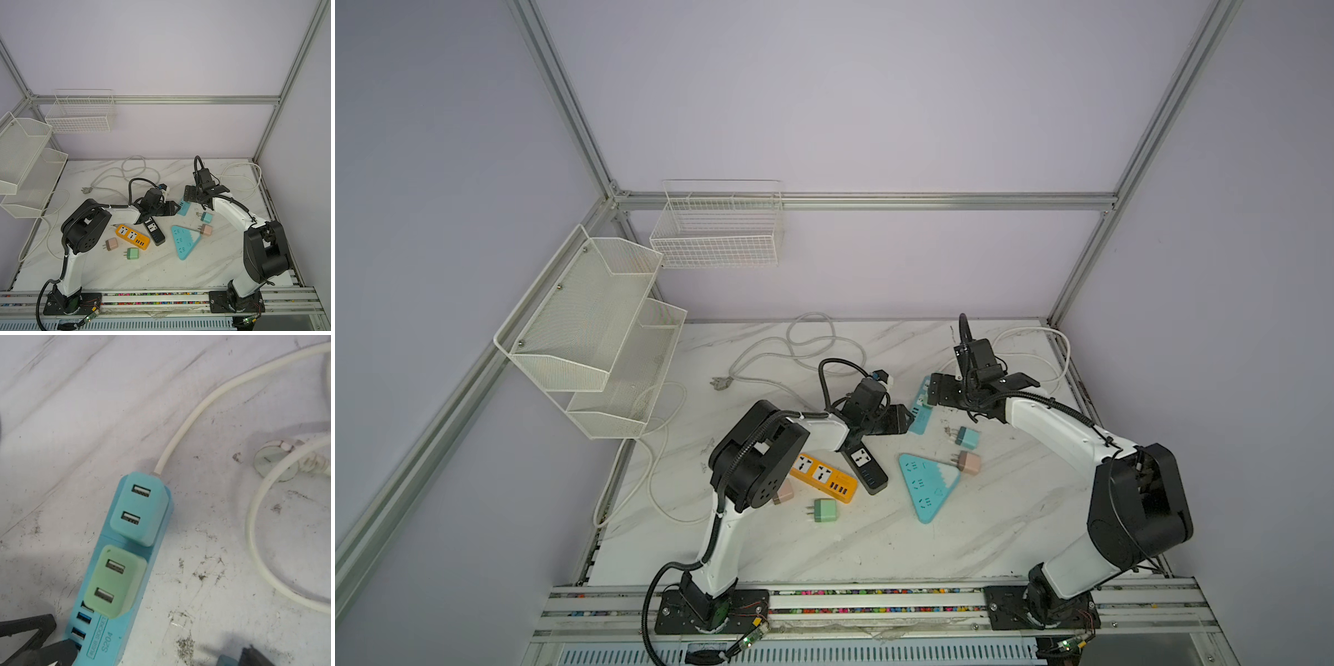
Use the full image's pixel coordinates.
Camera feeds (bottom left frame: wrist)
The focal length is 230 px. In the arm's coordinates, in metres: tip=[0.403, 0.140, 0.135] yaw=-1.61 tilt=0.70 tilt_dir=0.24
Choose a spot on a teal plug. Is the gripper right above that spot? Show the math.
Teal plug: pixel (140, 511)
Spot straight below the gripper: (163, 617)
Error right in the picture ≈ -0.004 m
Error up in the picture ≈ 0.073 m
Picture right, in the arm's axes = (cos(yaw), sin(yaw)) = (cos(-1.61), sin(-1.61)) = (-0.039, -0.999)
Picture up, in the arm's axes = (-sin(yaw), cos(yaw)) = (0.999, -0.039)
Move = error right × picture right + error up × picture up = -0.004 × (-0.039, -0.999) + 0.073 × (0.999, -0.039) = (0.073, 0.001) m
Target = tip + move = (0.403, 0.140) + (0.073, 0.001) = (0.476, 0.141) m
Length of the move = √(0.073² + 0.001²) = 0.073 m
Lined up (within 0.02 m)? 0.073 ≥ 0.02, so no
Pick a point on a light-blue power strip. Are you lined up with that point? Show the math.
Light-blue power strip: pixel (114, 658)
Spot straight below the gripper: (163, 617)
Error right in the picture ≈ -0.036 m
Error up in the picture ≈ -0.025 m
Picture right, in the arm's axes = (cos(yaw), sin(yaw)) = (cos(-1.61), sin(-1.61)) = (-0.039, -0.999)
Picture up, in the arm's axes = (-sin(yaw), cos(yaw)) = (0.999, -0.039)
Move = error right × picture right + error up × picture up = -0.036 × (-0.039, -0.999) + (-0.025) × (0.999, -0.039) = (-0.024, 0.037) m
Target = tip + move = (0.403, 0.140) + (-0.024, 0.037) = (0.379, 0.177) m
Length of the move = √((-0.024)² + 0.037²) = 0.044 m
Lined up (within 0.02 m)? 0.044 ≥ 0.02, so no
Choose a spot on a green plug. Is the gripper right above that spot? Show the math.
Green plug: pixel (114, 584)
Spot straight below the gripper: (163, 617)
Error right in the picture ≈ -0.022 m
Error up in the picture ≈ 0.029 m
Picture right, in the arm's axes = (cos(yaw), sin(yaw)) = (cos(-1.61), sin(-1.61)) = (-0.039, -0.999)
Picture up, in the arm's axes = (-sin(yaw), cos(yaw)) = (0.999, -0.039)
Move = error right × picture right + error up × picture up = -0.022 × (-0.039, -0.999) + 0.029 × (0.999, -0.039) = (0.030, 0.021) m
Target = tip + move = (0.403, 0.140) + (0.030, 0.021) = (0.433, 0.161) m
Length of the move = √(0.030² + 0.021²) = 0.037 m
Lined up (within 0.02 m)? 0.037 ≥ 0.02, so no
